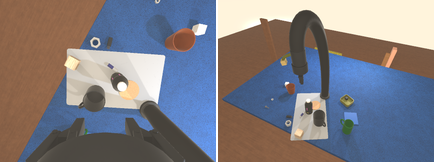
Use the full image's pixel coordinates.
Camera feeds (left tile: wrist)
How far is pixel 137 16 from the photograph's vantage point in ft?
1.529

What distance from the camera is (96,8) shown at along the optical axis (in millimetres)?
1299

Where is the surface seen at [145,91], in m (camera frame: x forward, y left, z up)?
(0.533, -0.175, -0.051)

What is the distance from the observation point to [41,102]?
59.22 inches

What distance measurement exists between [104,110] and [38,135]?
0.353 metres

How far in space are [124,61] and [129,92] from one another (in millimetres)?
144

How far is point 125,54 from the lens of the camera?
1.624 feet

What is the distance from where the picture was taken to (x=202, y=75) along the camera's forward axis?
52.8 cm

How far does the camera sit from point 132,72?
1.682 feet

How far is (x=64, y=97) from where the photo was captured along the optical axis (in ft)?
1.721

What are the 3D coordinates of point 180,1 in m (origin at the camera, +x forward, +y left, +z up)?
(0.462, -0.291, 0.318)

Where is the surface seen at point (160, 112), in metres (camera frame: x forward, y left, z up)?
(0.449, -0.202, -0.122)

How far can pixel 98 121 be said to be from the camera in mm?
555

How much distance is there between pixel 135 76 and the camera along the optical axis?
20.36 inches
